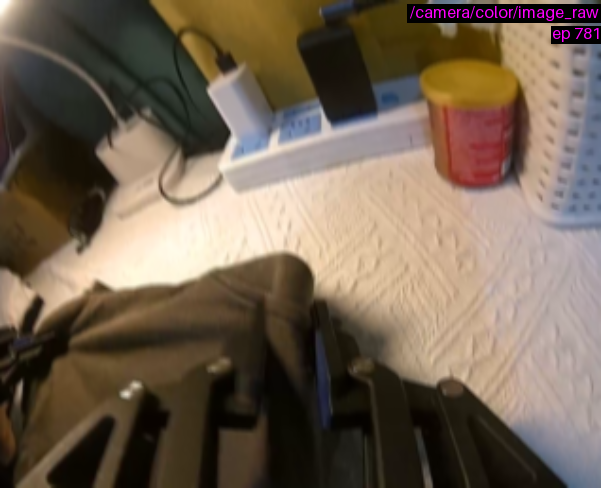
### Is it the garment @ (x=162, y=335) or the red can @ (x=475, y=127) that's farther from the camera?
The garment.

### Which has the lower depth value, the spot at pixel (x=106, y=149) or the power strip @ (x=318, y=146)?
The power strip @ (x=318, y=146).

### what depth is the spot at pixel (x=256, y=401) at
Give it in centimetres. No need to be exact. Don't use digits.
Seven centimetres.

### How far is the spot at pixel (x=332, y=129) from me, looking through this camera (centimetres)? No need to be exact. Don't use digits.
Eighteen centimetres.

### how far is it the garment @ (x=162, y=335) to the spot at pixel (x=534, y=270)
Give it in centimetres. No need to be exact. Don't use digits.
Nineteen centimetres.

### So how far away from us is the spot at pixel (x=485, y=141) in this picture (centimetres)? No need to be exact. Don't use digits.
Twelve centimetres.

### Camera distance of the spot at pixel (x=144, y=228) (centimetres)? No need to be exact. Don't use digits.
Twenty-five centimetres.

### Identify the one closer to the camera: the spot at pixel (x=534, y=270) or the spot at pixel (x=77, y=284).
The spot at pixel (x=534, y=270).

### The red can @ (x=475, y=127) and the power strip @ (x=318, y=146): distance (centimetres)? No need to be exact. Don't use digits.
Ten centimetres.

